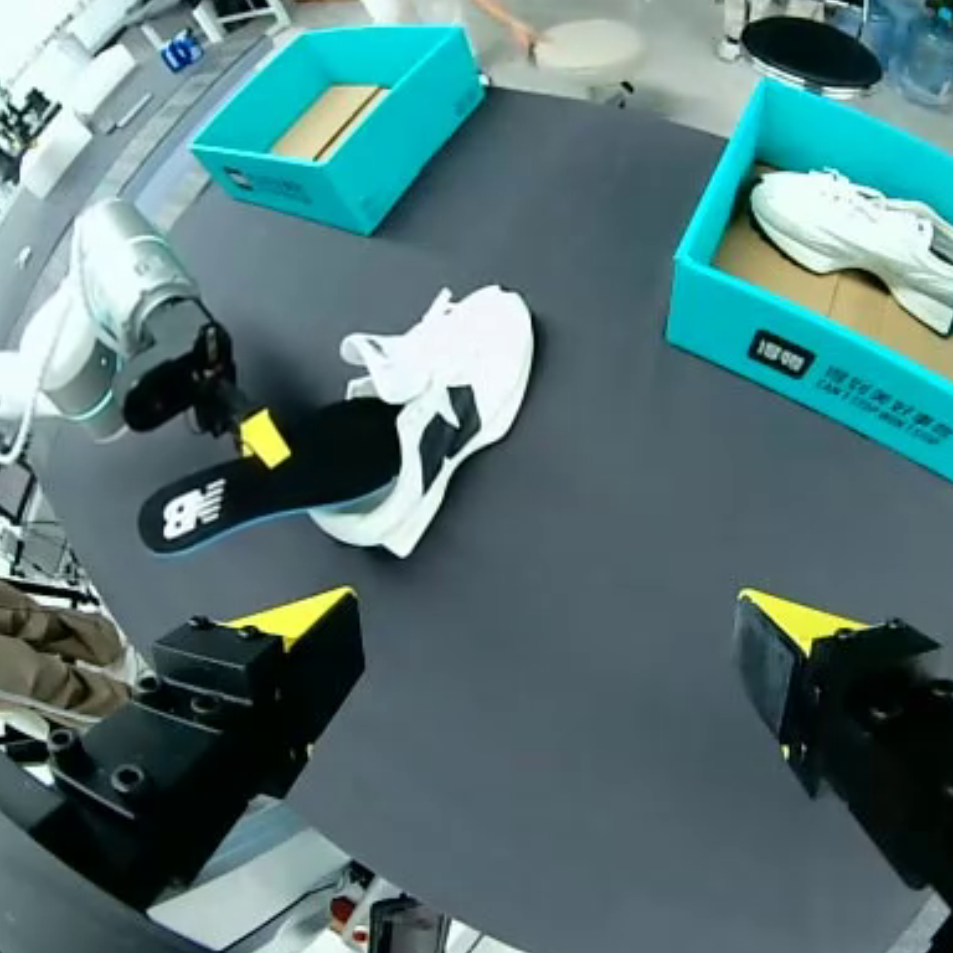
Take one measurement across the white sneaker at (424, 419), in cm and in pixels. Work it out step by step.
True size: about 25.4 cm
Opposite edges: (400, 554), (448, 290)
Apparent size = sqrt((448 - 400)^2 + (554 - 290)^2) = 268 px
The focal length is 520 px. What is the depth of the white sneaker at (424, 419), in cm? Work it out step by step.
Depth = focal length * true size / apparent size = 520 * 25.4 / 268 = 49.3 cm
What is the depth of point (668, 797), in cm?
37.4
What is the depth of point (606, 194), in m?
0.594
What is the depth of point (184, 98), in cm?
98.6
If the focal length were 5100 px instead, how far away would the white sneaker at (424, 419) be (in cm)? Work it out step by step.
Depth = focal length * true size / apparent size = 5100 * 25.4 / 268 = 483.4 cm
